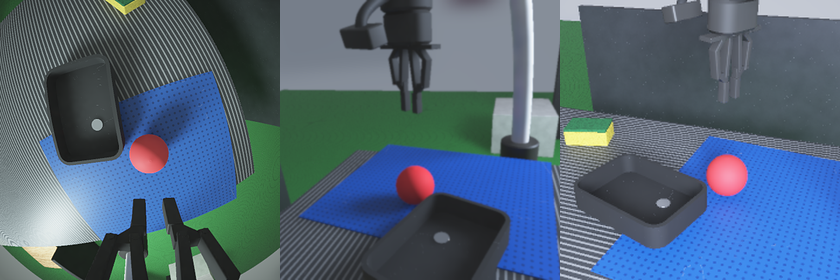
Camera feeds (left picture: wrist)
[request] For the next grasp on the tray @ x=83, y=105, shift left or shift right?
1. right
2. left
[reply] 2
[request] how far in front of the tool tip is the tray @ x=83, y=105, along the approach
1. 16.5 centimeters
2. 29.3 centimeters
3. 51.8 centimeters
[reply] 1
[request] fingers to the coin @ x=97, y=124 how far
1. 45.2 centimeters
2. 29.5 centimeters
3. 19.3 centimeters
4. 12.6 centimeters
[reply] 3
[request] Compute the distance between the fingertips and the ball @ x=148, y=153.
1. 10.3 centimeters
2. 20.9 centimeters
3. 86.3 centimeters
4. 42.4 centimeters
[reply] 1
